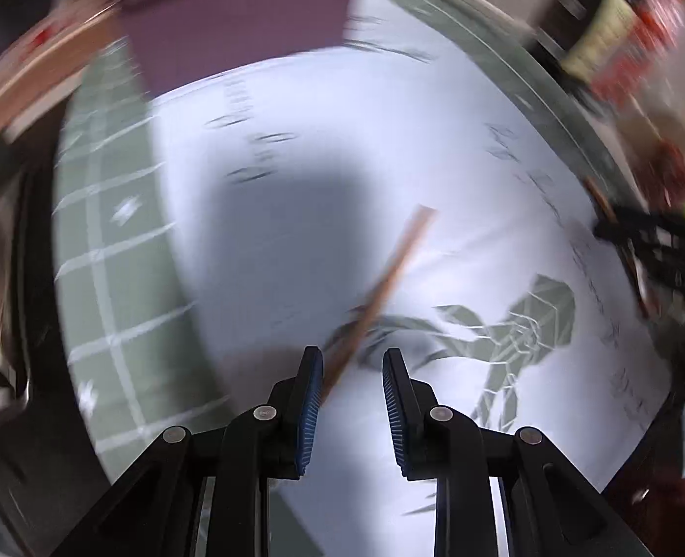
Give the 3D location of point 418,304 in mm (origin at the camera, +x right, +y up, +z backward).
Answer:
(37, -12, -142)

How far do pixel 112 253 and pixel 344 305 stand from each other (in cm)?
12.9

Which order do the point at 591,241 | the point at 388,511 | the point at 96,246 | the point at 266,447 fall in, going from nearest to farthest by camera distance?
the point at 266,447 < the point at 388,511 < the point at 96,246 < the point at 591,241

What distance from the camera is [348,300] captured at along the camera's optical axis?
138 mm

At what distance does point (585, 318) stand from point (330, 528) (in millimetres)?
193

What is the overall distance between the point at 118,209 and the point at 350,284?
142mm

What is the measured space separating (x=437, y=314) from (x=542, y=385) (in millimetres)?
78

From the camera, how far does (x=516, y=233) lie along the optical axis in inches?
6.40

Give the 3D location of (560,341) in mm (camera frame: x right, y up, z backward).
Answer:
(129, -38, -143)

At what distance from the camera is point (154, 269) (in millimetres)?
132

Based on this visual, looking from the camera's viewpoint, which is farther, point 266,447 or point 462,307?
point 462,307

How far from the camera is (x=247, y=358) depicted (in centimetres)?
12.5

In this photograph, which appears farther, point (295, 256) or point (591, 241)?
point (591, 241)

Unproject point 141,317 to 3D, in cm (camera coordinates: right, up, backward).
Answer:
(-9.8, -1.9, -12.3)

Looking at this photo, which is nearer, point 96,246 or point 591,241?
point 96,246

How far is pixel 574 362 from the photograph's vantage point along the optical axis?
0.140 m

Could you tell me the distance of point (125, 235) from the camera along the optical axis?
135 mm

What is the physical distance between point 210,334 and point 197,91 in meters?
0.180

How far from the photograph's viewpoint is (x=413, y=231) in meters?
0.154

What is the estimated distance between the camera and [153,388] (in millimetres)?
113

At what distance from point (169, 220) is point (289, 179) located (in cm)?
7.0

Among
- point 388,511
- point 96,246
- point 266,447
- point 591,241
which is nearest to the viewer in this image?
point 266,447

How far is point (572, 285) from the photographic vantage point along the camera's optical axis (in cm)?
15.6
